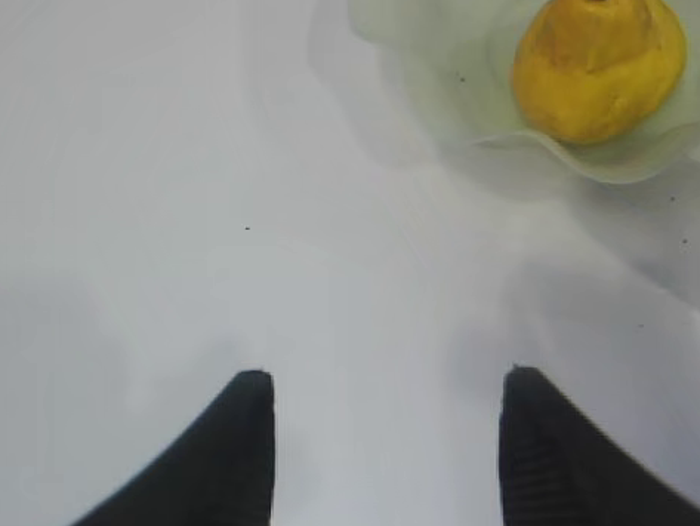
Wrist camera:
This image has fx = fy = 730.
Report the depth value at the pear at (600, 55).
0.284 meters
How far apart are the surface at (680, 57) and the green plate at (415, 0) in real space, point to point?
0.128 meters
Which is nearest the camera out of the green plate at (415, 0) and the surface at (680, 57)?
the surface at (680, 57)
